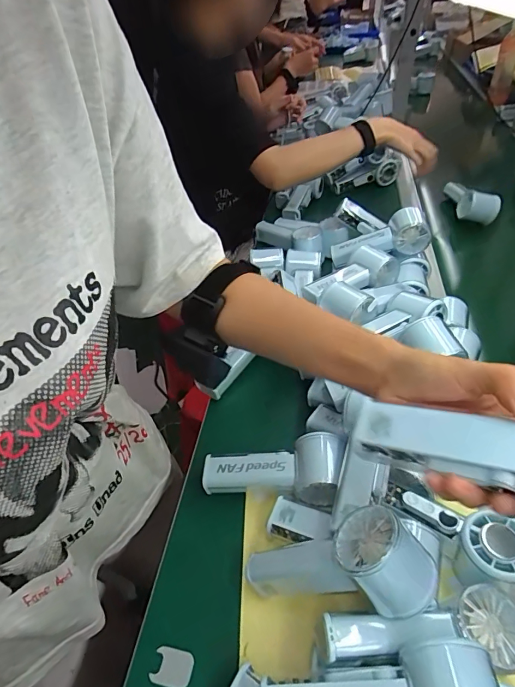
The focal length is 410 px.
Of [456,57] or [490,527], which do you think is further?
[456,57]

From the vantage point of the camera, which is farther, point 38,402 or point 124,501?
point 124,501

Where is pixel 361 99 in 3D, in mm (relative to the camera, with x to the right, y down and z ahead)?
(272, -637, 1070)

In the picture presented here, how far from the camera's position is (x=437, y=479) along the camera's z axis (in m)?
0.234

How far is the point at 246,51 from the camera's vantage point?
123.6cm

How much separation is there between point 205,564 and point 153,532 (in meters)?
0.193

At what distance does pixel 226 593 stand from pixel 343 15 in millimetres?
2870

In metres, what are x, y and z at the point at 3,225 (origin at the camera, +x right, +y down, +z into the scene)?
(-0.112, -0.052, 0.180)

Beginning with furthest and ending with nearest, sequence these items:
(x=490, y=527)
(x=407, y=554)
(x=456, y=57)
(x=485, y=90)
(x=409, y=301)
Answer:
(x=456, y=57) → (x=485, y=90) → (x=409, y=301) → (x=490, y=527) → (x=407, y=554)

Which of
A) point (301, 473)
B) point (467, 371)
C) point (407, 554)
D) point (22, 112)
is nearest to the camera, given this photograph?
point (22, 112)

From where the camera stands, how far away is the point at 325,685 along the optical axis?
0.275 m

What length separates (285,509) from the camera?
0.402 metres

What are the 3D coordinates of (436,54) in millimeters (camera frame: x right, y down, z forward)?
(790, -1274, 1806)

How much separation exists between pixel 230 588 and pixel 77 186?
362 mm

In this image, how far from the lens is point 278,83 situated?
133.1 centimetres

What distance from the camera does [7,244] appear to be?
18.1cm

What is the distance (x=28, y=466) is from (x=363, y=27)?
2.821m

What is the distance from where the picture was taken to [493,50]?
121.3cm

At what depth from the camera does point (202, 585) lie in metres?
0.388

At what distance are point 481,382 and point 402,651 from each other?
0.654 ft

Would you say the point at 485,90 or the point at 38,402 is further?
the point at 485,90

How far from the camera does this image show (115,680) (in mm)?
501

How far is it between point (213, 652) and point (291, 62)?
5.469ft
